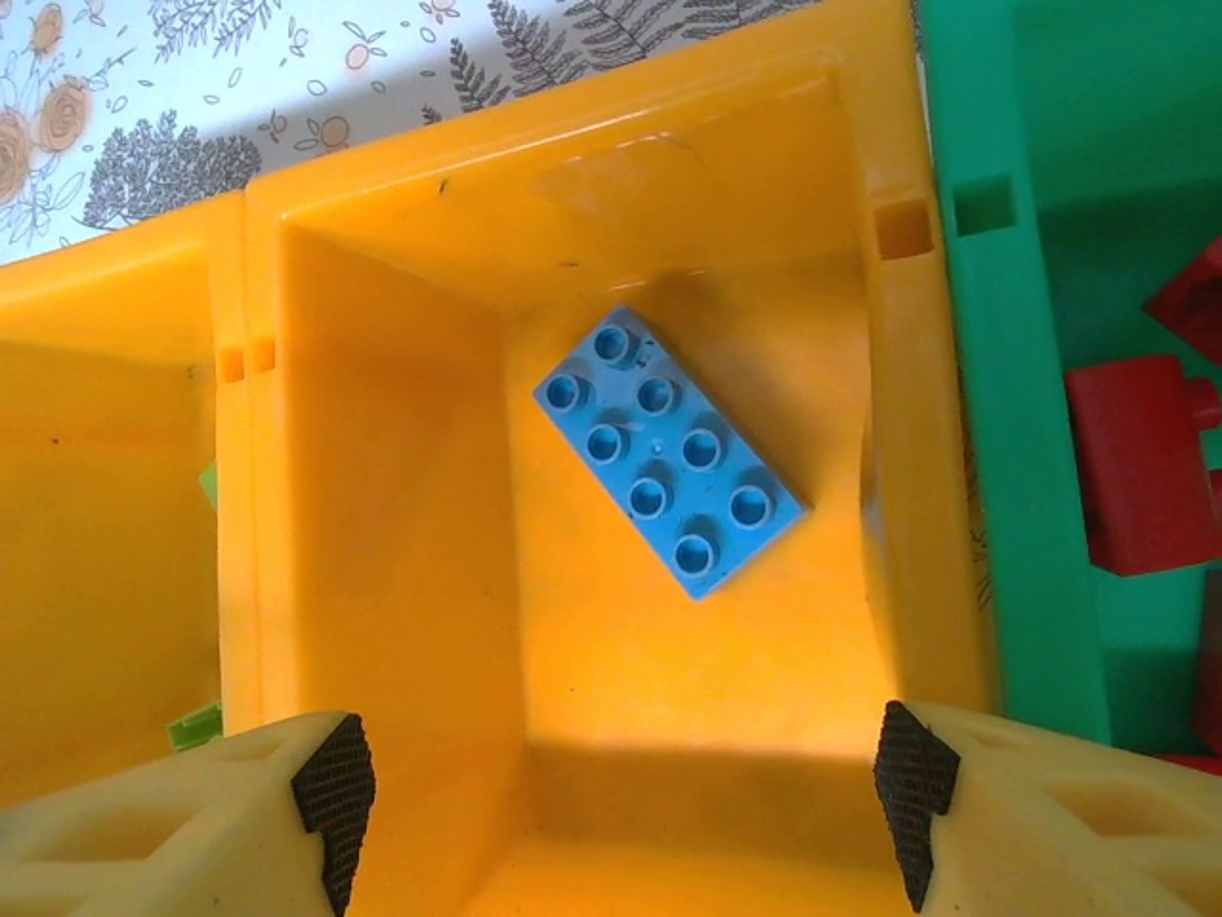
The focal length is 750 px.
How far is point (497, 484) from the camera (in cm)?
19.8
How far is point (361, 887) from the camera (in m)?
0.145
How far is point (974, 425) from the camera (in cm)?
9.2
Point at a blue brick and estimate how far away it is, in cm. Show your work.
Location: (673, 451)
Edge pixels: (574, 350), (753, 559)
Span in the image = sqrt((753 - 574)^2 + (559 - 350)^2) = 275 px
Real span ≈ 6.4 cm
Depth = focal length * real span / span in the image = 750 * 6.4 / 275 = 17.5 cm
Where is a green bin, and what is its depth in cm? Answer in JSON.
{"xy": [995, 383], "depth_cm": 9.1}
